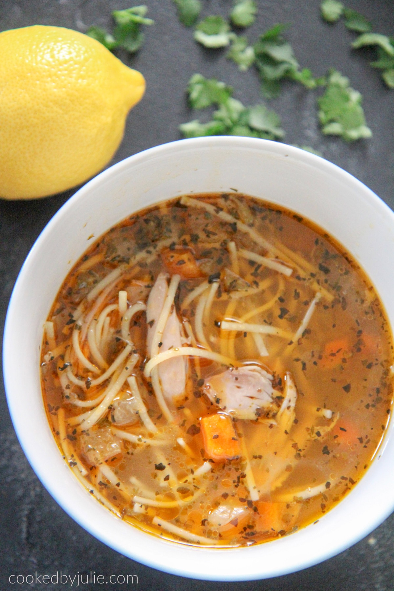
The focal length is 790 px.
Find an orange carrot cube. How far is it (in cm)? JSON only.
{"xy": [220, 437], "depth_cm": 28.4}
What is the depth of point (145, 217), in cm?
27.9
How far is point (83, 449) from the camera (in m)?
0.277
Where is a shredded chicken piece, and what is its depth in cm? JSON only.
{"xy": [167, 340], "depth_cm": 28.7}
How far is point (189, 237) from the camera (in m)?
0.284
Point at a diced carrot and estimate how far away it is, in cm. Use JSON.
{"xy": [181, 263], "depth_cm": 28.5}
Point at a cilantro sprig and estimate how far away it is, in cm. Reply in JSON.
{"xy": [228, 113], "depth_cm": 32.1}
